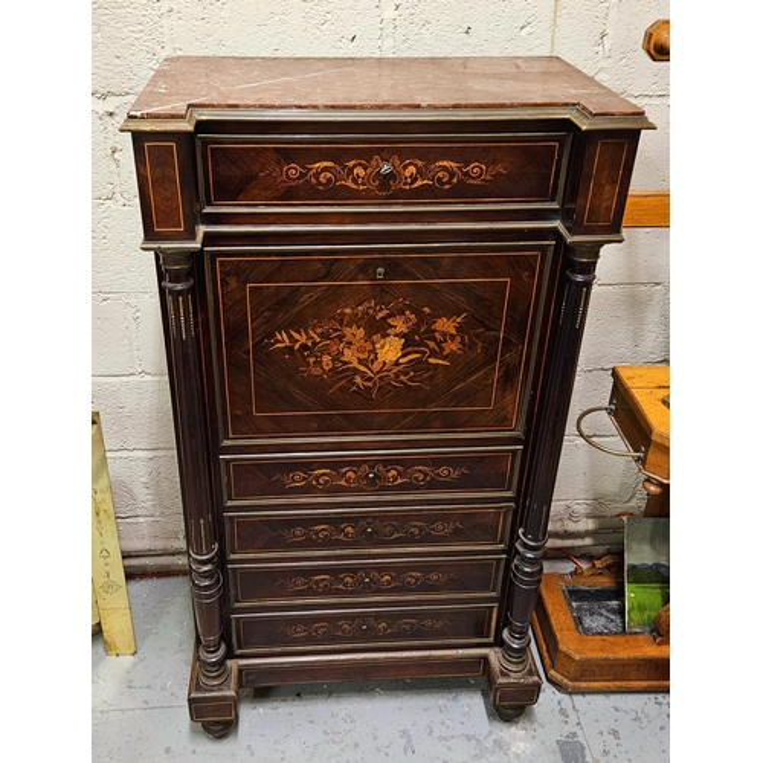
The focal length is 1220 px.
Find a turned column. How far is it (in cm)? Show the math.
Pixel: (194, 464)
Edge pixels: (176, 254), (215, 684)
Apparent size = sqrt((215 - 176)**2 + (684 - 254)**2) = 432 px
True size ~ 83.3 cm
Depth = focal length * true size / apparent size = 1220 * 83.3 / 432 = 235.2 cm
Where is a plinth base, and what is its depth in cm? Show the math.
Pixel: (362, 669)
Edge pixels: (191, 687), (539, 672)
Apparent size = sqrt((539 - 191)**2 + (687 - 672)**2) = 348 px
True size ~ 76.4 cm
Depth = focal length * true size / apparent size = 1220 * 76.4 / 348 = 267.8 cm
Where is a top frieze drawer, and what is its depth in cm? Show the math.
Pixel: (382, 171)
Edge pixels: (202, 171), (562, 168)
Apparent size = sqrt((562 - 202)**2 + (171 - 168)**2) = 360 px
True size ~ 63.5 cm
Depth = focal length * true size / apparent size = 1220 * 63.5 / 360 = 215.2 cm
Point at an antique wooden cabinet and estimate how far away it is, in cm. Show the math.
Pixel: (374, 350)
Edge pixels: (342, 679), (397, 61)
Apparent size = sqrt((397 - 342)**2 + (679 - 61)**2) = 620 px
True size ~ 117.5 cm
Depth = focal length * true size / apparent size = 1220 * 117.5 / 620 = 231.2 cm
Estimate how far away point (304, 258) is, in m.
2.219
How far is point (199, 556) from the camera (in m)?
2.464
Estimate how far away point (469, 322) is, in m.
2.311
